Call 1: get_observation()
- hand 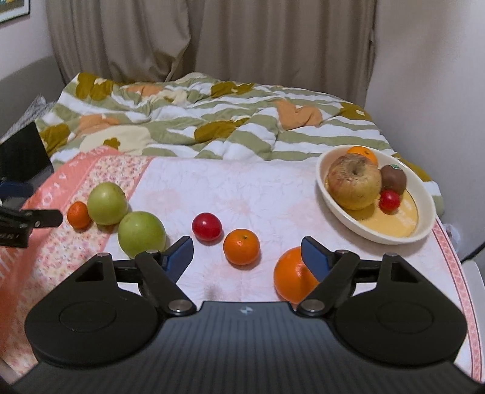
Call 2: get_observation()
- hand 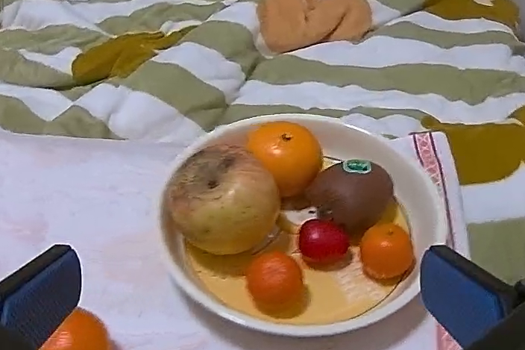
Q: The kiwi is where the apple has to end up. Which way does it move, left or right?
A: right
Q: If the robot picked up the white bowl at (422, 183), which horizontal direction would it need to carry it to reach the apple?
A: left
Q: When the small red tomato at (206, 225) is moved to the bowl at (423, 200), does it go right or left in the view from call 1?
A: right
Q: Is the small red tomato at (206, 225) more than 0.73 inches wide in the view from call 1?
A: yep
